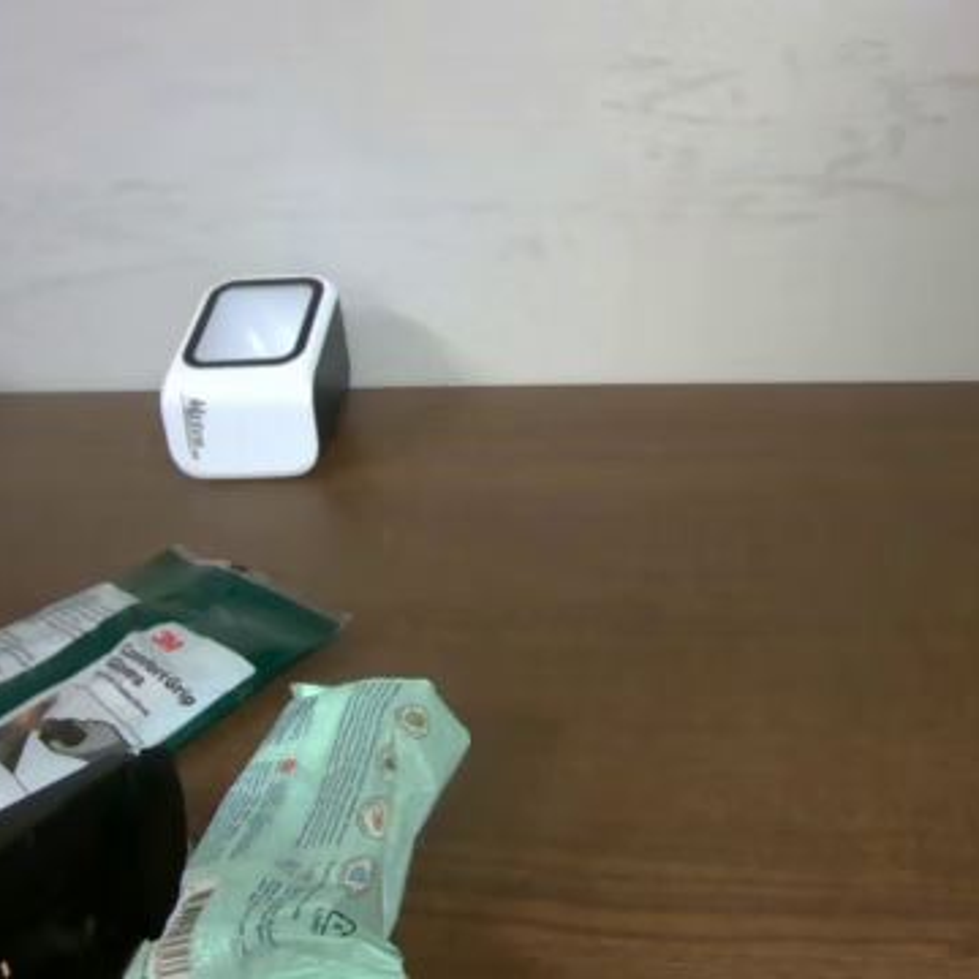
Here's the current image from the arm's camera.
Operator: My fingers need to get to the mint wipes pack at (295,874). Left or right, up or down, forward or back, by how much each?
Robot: Approximately 84 mm to the left, 129 mm down and 105 mm forward.
